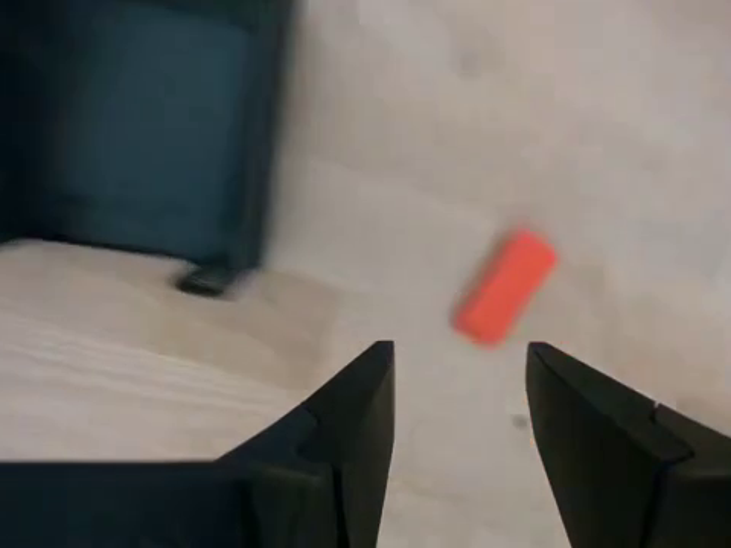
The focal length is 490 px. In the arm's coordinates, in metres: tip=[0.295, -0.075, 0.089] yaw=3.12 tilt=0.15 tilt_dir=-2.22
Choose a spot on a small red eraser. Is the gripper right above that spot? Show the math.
Small red eraser: pixel (521, 265)
Spot straight below the gripper: (413, 264)
Gap right in the picture ~ 0.046 m
Gap up in the picture ~ -0.001 m
Picture right, in the arm's axes = (cos(yaw), sin(yaw)) = (cos(3.12), sin(3.12)) = (-1.000, 0.022)
Picture up, in the arm's axes = (-sin(yaw), cos(yaw)) = (-0.022, -1.000)
Move = gap right * picture right + gap up * picture up = 0.046 * (-1.000, 0.022) + (-0.001) * (-0.022, -1.000) = (-0.046, 0.002) m
Goal = tip + move = (0.295, -0.075) + (-0.046, 0.002) = (0.249, -0.073) m
Distance to move = sqrt((-0.046)**2 + 0.002**2) = 0.046 m
Lined up (within 0.02 m)? 0.046 >= 0.02, so no
